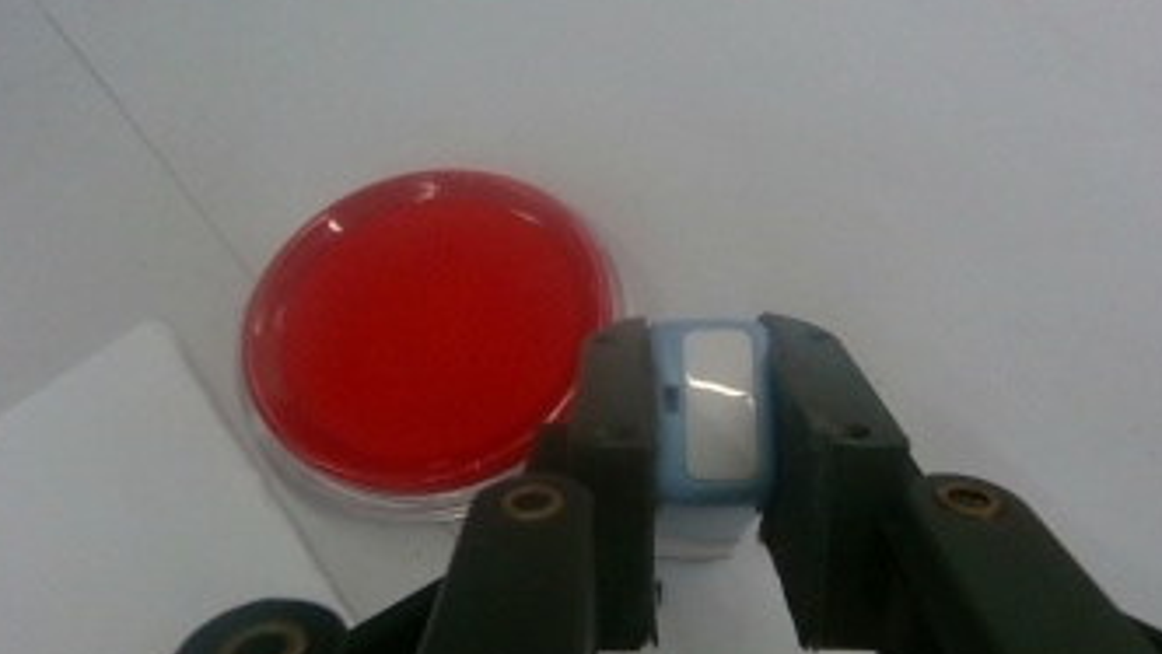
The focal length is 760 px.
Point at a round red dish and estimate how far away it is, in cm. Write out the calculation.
Location: (432, 295)
Edge pixels: (344, 481), (497, 175)
Span in the image = √((497 - 344)² + (481 - 175)²) = 342 px
Real span ≈ 7.4 cm
Distance from the camera = focal length · real span / span in the image = 760 · 7.4 / 342 = 16.4 cm
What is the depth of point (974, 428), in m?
0.158
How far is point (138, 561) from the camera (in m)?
0.147
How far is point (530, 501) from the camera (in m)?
0.073
